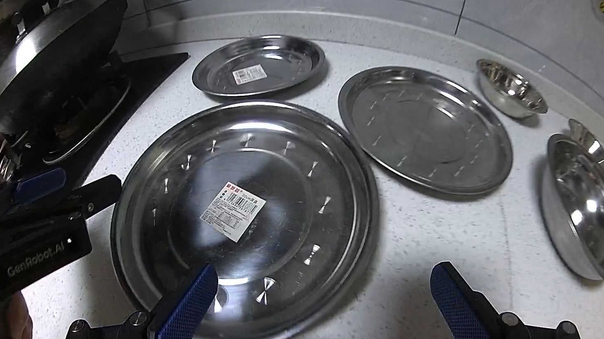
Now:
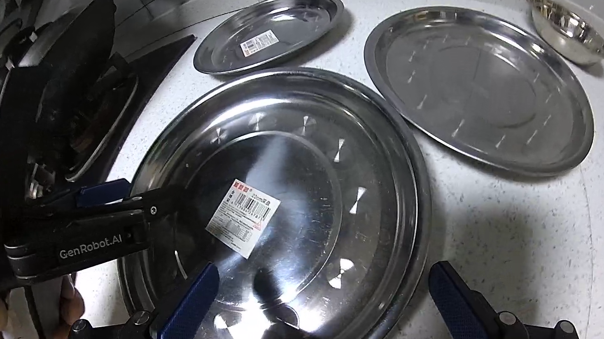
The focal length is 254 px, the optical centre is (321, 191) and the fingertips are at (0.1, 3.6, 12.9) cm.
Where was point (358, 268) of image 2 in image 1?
[324, 251]
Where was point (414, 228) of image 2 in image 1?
[366, 226]
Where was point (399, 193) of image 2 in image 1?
[356, 202]
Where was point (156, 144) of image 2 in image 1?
[155, 145]
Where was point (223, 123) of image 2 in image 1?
[217, 136]
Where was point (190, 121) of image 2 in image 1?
[190, 129]
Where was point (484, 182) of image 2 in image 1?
[418, 199]
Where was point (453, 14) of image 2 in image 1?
[411, 74]
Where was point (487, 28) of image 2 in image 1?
[437, 87]
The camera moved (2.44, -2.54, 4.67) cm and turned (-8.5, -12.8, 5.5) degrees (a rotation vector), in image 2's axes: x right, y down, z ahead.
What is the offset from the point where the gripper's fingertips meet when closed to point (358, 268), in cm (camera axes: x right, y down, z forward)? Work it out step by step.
Match in image 1: (324, 251)
Lens distortion: small
Without the rotation = (324, 251) rotated by (8.5, 12.8, -5.5) degrees = (385, 210)
Shift in y = 210 - 268 = -58 px
Pixels from centre = 210 - 191 = 19 px
Depth = (focal length * move down - pixels from centre * move ahead) / shift = (254 * (-2.54) - 19 * 4.67) / (-58) = (-645.16 - 88.73) / (-58) = -733.89 / (-58) = 12.7 cm
Right of the camera ≈ 1.9 cm
Down from the camera ≈ 4.0 cm
From the fingertips = (right, down, depth) - fingertips = (1.9, 4.0, 12.7) - (0.1, 3.6, 12.9) = (1.8, 0.4, -0.2) cm
Would closing now pinch that exact spot? yes
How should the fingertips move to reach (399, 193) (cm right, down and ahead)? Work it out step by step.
Match in image 1: (356, 202)
Lens distortion: small
Without the rotation = (356, 202) rotated by (8.5, 12.8, -5.5) degrees = (416, 157)
Shift in y = 157 - 193 = -36 px
Pixels from centre = 157 - 191 = -34 px
Depth = (focal length * move down - pixels from centre * move ahead) / shift = (254 * (-2.54) - (-34) * 4.67) / (-36) = (-645.16 - (-158.78)) / (-36) = -486.38 / (-36) = 13.5 cm
Right of the camera ≈ 4.3 cm
Down from the camera ≈ 0.1 cm
From the fingertips = (right, down, depth) - fingertips = (4.3, 0.1, 13.5) - (0.1, 3.6, 12.9) = (4.2, -3.5, 0.6) cm
Would closing now pinch that exact spot? no
